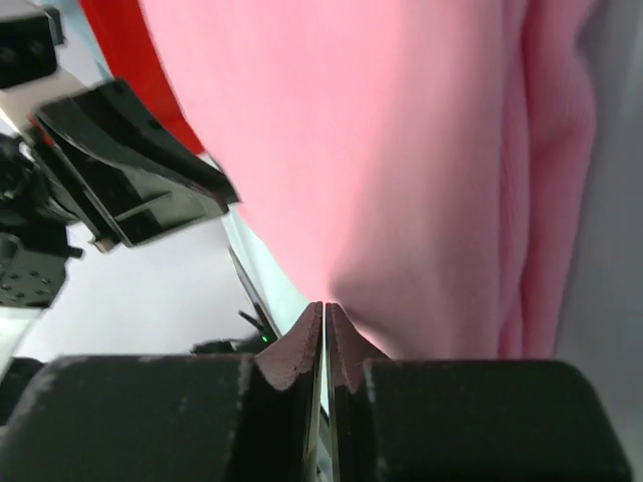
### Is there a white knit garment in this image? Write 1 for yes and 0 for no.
0

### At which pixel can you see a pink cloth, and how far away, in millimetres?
<402, 150>, 90 millimeters

